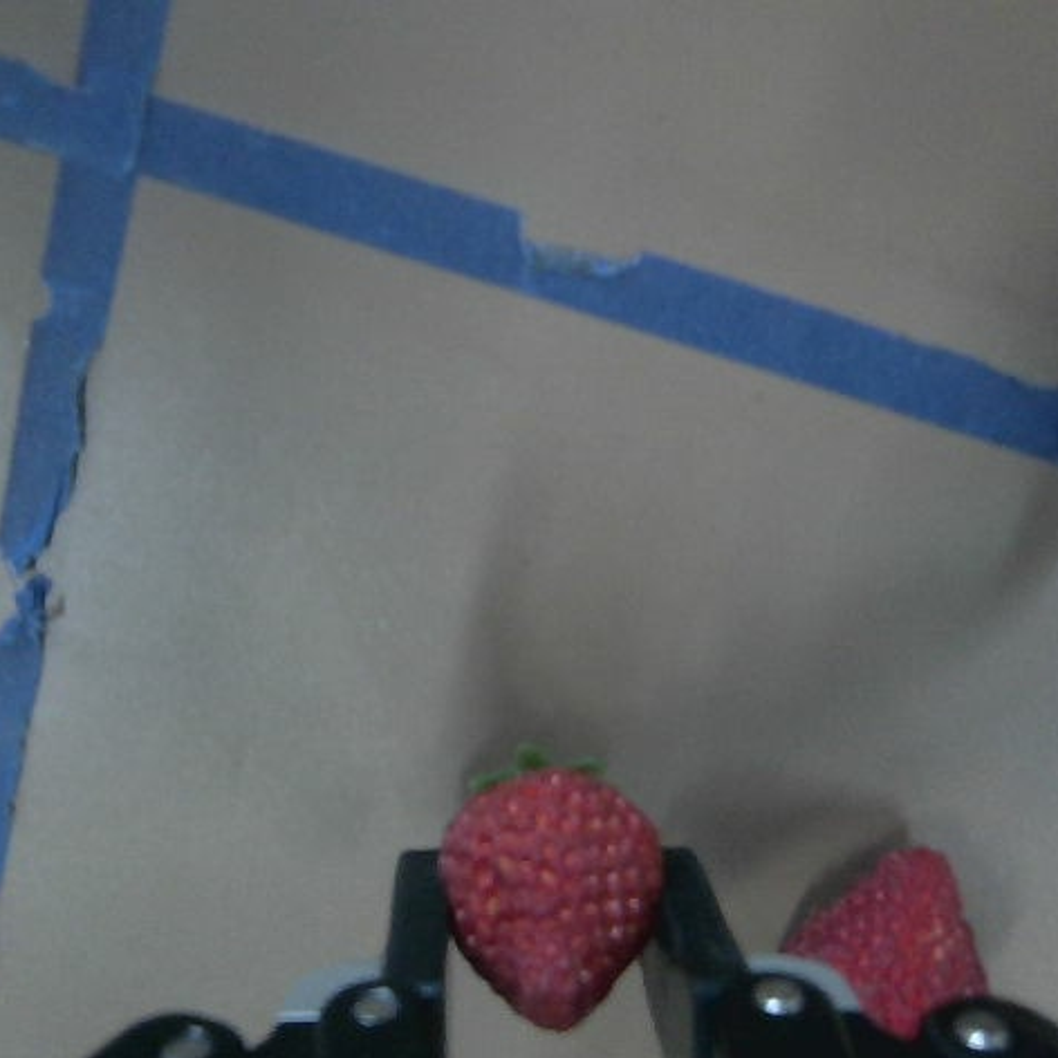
distance from camera to the strawberry at (550, 864) - 13 centimeters.
grip width for the strawberry at (550, 864) - 3 centimeters.
